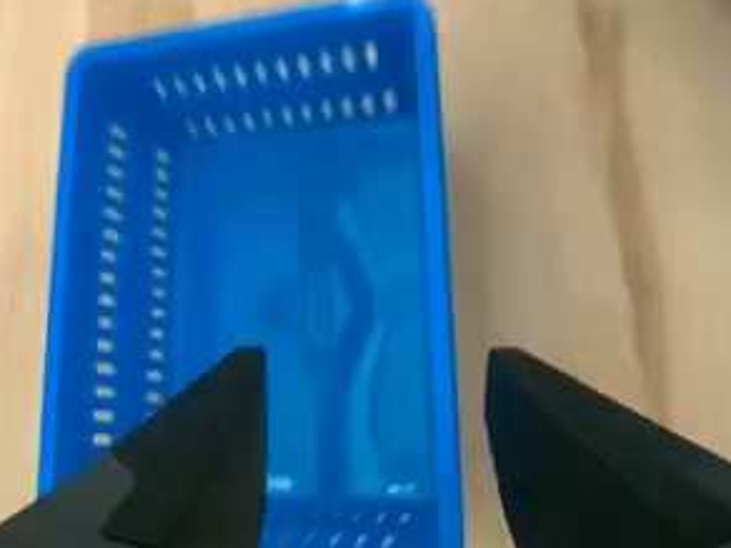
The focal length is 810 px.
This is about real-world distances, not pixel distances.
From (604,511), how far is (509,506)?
25 millimetres

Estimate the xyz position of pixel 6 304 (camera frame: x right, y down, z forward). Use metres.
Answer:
(-0.139, 0.012, 0.303)

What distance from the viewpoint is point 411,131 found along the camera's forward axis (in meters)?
0.273

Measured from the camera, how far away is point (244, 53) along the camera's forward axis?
24.1cm

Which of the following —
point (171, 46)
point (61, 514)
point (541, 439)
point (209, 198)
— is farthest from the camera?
point (209, 198)

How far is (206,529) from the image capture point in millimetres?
70

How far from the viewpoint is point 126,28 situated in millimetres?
317

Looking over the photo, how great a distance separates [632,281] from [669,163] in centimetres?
3.9

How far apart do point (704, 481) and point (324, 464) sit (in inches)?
7.77

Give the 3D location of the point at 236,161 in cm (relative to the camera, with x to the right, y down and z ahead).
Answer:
(-4.7, -4.0, 28.7)

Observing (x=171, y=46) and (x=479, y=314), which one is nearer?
(x=171, y=46)

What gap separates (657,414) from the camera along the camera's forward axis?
242mm

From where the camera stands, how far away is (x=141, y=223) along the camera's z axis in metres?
0.259

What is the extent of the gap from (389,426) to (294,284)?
0.187 feet

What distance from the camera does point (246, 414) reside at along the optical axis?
8.6cm

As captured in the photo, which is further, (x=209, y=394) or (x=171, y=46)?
(x=171, y=46)

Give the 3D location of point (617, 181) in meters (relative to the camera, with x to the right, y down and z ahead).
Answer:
(0.078, -0.029, 0.258)

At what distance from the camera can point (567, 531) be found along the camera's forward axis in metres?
0.083

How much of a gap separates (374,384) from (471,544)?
56 mm

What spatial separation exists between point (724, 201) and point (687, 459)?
195 millimetres

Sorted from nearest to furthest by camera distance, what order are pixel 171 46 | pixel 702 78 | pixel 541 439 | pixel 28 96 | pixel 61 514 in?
pixel 61 514
pixel 541 439
pixel 171 46
pixel 702 78
pixel 28 96

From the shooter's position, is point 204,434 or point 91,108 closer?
point 204,434

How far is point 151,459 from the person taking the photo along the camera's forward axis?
73 millimetres
